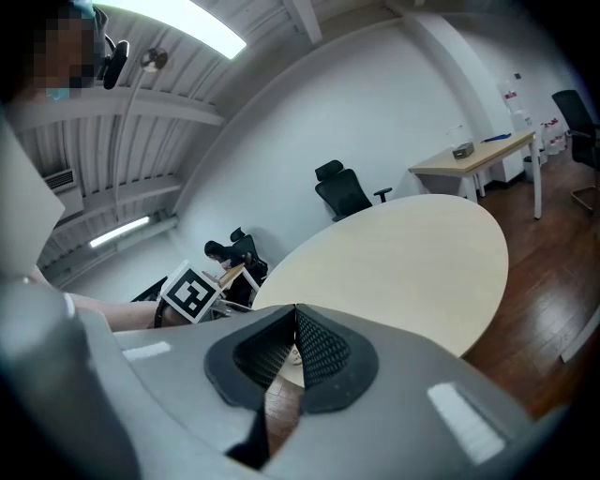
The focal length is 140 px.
How much more distant than the surface at column 283, row 174 is the surface at column 282, row 247? No need to be exact.
0.4m
Tell me the distance from the camera to the surface at column 398, row 161. No need to be exact.
1.2m
Camera-to-surface at column 362, row 131 range? No need to be exact.
1.2m
Compared with the surface at column 259, row 303, is the surface at column 182, row 172 closer to the camera?
no
If I'm looking through this camera, how far away is the surface at column 382, row 278? No need to be exact.
0.3m
Any idea how far the surface at column 182, row 172 is from the surface at column 259, row 303? No need to be exact.
2.7m
The surface at column 362, row 131 is how far from the surface at column 283, row 174? No need to be exact.
1.0m
